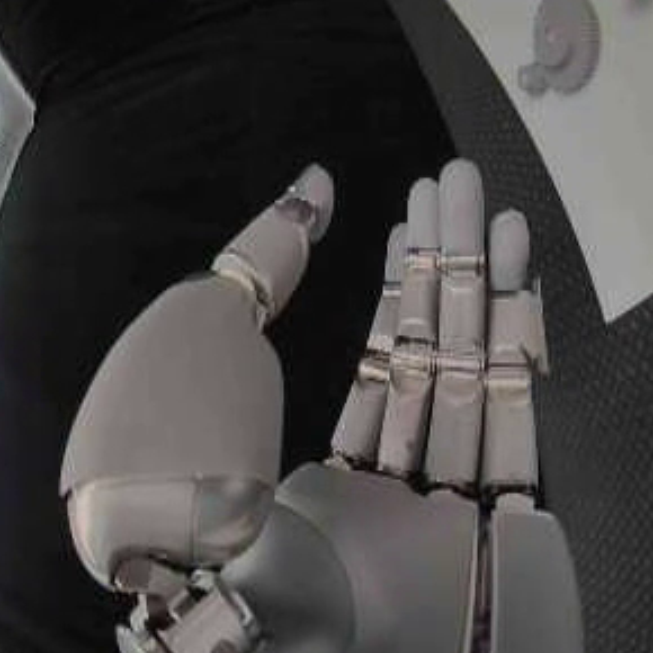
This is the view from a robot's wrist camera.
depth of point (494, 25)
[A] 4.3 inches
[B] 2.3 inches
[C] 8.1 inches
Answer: C
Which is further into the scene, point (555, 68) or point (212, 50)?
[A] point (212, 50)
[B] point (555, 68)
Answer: A
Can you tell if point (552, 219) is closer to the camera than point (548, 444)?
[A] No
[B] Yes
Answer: B
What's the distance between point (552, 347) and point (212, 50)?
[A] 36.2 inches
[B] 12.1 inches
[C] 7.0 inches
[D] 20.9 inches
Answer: A
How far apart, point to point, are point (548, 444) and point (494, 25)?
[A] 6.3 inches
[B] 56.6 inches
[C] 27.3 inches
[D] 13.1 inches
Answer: D
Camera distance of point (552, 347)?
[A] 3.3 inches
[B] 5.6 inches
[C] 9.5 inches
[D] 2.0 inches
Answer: C
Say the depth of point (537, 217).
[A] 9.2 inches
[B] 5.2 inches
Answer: A
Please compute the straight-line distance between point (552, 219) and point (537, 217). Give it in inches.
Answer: 0.9 inches.
